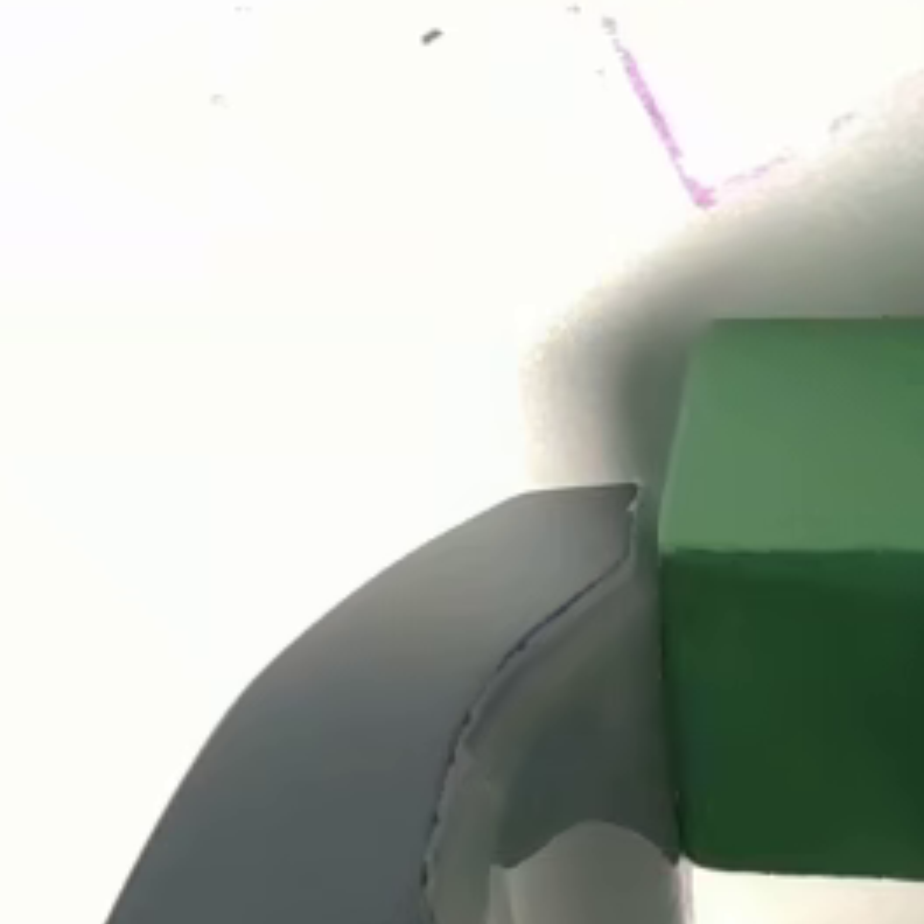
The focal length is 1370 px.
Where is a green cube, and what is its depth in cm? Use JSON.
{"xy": [904, 600], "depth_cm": 10.5}
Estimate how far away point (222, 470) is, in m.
0.161
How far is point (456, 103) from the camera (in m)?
0.128
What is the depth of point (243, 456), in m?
0.159
